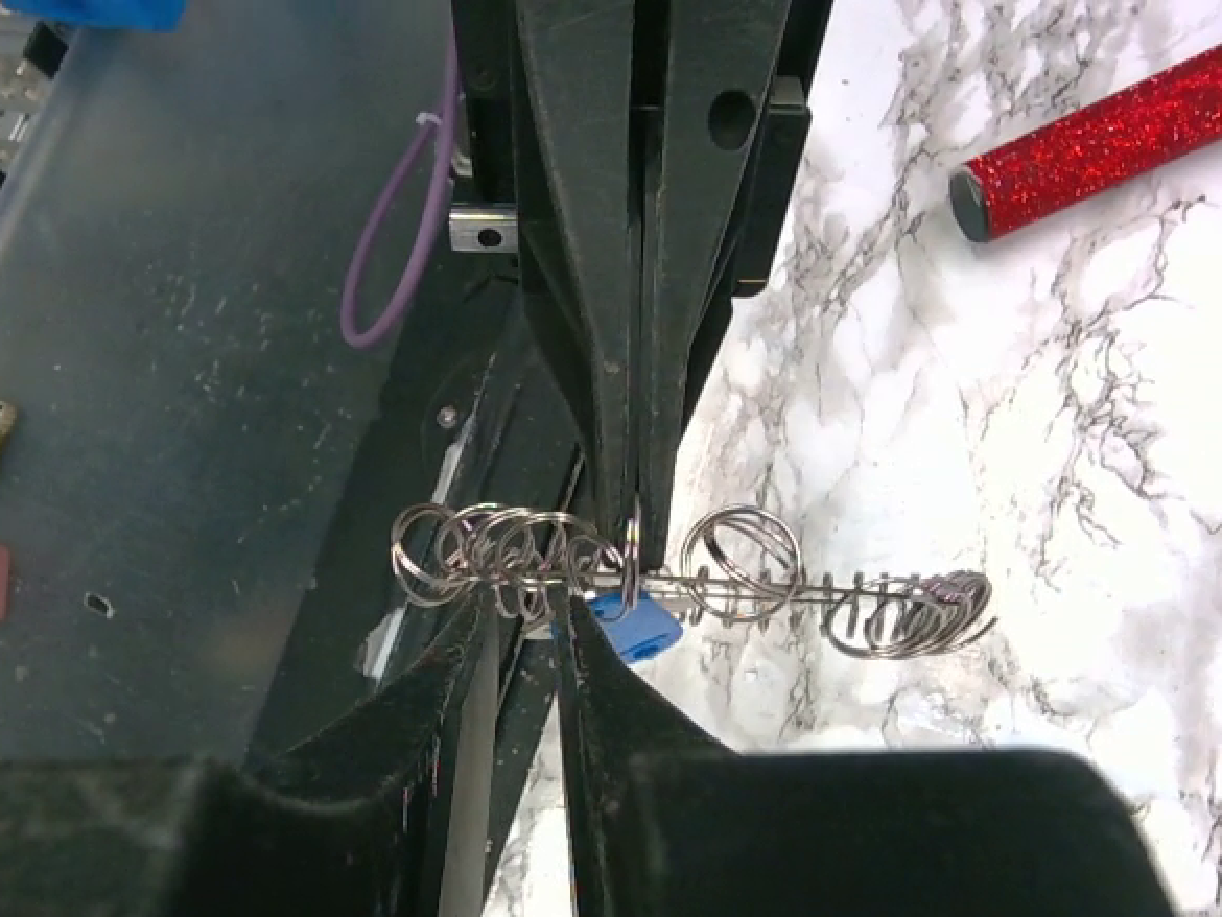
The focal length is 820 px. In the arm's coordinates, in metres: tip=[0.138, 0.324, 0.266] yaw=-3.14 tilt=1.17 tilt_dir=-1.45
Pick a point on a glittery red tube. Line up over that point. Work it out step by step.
Glittery red tube: pixel (1164, 115)
Where the gripper would land: (686, 693)
Offset right in the image ≈ 0.227 m
Offset up in the image ≈ 0.240 m
Image right, in the arm's axes = (cos(yaw), sin(yaw)) = (cos(-3.14), sin(-3.14)) = (-1.000, -0.002)
Image up, in the arm's axes = (-sin(yaw), cos(yaw)) = (0.002, -1.000)
Move = offset right × image right + offset up × image up = 0.227 × (-1.000, -0.002) + 0.240 × (0.002, -1.000) = (-0.227, -0.240) m
Goal = tip + move = (0.138, 0.324) + (-0.227, -0.240) = (-0.089, 0.084) m
Distance to move = √((-0.227)² + (-0.240)²) = 0.330 m
Lined up before the move (within 0.02 m)? 0.330 ≥ 0.02, so no
